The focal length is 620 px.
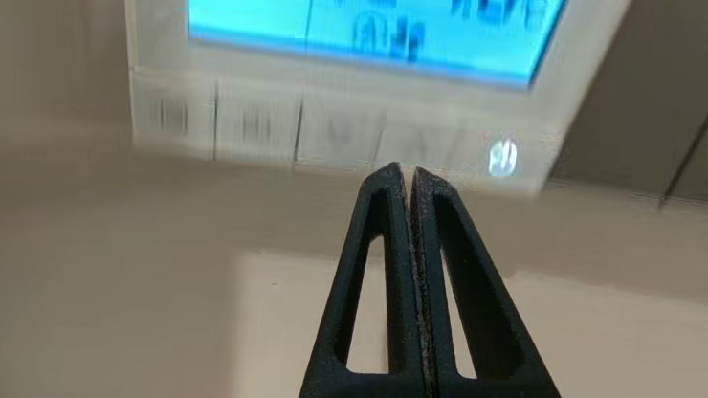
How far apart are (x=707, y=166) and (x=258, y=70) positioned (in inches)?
3.82

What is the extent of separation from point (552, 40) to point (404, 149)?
0.114 feet

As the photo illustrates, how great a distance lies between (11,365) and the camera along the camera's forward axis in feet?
0.646

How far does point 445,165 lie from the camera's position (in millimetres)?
129

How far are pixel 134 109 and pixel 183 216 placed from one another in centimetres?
4.6

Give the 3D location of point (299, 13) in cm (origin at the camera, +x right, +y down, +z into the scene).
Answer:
(-0.9, -3.2, 10.9)

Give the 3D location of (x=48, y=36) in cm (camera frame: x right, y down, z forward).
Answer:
(-6.2, -3.3, 12.7)

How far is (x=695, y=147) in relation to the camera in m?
0.130

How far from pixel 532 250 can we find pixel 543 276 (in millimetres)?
12

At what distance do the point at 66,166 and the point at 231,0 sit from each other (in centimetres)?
6.8

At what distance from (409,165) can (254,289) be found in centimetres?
7.1

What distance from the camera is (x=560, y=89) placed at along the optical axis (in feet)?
0.391

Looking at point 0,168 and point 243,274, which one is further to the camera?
point 243,274

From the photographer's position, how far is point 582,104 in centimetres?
12.4

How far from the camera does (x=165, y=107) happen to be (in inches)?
4.68

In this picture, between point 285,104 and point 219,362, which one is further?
point 219,362

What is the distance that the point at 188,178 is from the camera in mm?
151

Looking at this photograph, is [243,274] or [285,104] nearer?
[285,104]

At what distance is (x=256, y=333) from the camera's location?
18.9cm

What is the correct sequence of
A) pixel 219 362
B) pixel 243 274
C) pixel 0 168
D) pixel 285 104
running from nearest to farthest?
pixel 285 104 < pixel 0 168 < pixel 243 274 < pixel 219 362

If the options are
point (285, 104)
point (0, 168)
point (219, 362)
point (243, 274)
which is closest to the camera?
point (285, 104)

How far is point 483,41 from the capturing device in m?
0.113

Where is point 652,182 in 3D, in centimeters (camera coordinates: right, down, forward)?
(6.5, -0.4, 13.5)
